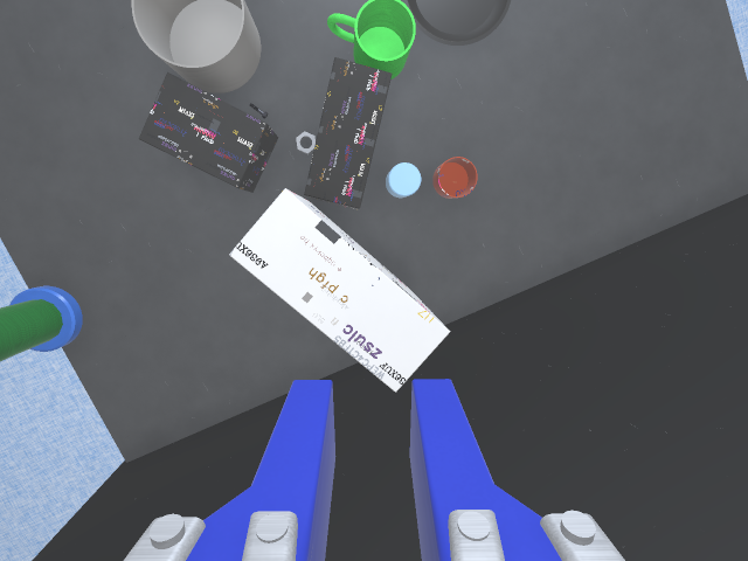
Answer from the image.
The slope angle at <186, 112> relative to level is 0°.
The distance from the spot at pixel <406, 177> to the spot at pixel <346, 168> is 0.084 metres.
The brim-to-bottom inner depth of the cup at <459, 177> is 0.038 metres.
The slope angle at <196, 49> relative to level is 0°.
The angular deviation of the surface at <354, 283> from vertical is 90°.
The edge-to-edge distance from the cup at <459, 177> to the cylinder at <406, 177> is 0.024 metres.
